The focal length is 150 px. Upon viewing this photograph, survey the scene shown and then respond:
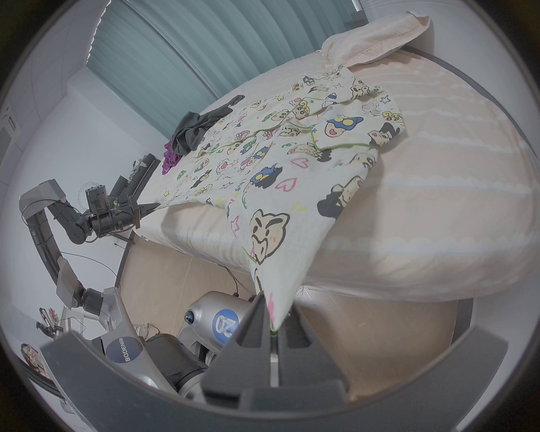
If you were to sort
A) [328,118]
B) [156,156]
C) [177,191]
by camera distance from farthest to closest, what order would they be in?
[156,156]
[177,191]
[328,118]

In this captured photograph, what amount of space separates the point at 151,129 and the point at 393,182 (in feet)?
11.15

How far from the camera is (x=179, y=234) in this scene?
1.082 ft

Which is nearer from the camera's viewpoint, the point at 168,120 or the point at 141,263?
the point at 141,263

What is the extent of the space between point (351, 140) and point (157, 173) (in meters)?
1.26

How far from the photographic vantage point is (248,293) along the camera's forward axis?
2.051 feet

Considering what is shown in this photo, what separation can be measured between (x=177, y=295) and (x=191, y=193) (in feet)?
3.03

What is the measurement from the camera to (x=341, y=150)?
0.509ft

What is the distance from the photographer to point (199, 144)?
52.6 cm

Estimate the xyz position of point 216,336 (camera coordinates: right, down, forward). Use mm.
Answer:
(-145, 330, 318)

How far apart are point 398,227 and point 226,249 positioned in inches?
9.53

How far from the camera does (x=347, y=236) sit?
143mm

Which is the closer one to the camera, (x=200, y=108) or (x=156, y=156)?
(x=200, y=108)

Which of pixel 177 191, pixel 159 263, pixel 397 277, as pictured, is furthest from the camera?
pixel 159 263

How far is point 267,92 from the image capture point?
499 millimetres

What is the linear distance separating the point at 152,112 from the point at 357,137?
3.06 m

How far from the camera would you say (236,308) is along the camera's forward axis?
35.9 cm

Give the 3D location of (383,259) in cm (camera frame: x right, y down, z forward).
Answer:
(11.3, 4.2, 11.9)

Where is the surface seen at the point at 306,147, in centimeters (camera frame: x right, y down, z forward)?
(4.9, -9.0, 17.8)

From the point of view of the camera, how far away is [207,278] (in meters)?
0.78

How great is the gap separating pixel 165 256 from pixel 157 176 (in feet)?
2.44

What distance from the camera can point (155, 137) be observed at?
82.62 inches

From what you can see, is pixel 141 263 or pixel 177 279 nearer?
pixel 177 279
